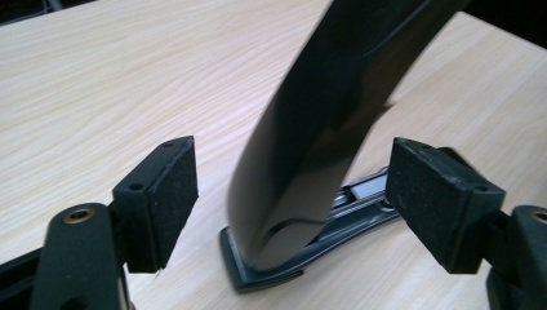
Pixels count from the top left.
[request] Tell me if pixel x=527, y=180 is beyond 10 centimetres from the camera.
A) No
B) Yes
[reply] B
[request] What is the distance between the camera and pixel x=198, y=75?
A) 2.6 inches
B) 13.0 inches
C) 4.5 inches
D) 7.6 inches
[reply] B
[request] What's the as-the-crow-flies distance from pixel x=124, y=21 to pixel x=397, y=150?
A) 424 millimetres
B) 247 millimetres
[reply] A
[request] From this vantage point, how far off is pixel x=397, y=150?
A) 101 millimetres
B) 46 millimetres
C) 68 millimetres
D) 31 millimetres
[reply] A
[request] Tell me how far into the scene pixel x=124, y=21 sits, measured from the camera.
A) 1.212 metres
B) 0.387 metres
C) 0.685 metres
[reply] B
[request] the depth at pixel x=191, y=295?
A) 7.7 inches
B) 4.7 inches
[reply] A
